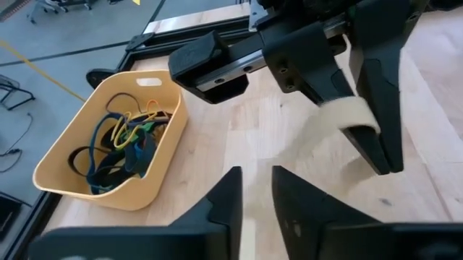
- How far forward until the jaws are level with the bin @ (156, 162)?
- Roughly 6.4 in ahead of the tips.
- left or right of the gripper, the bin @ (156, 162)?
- Should be left.
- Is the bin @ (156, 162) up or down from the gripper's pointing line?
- Move down.
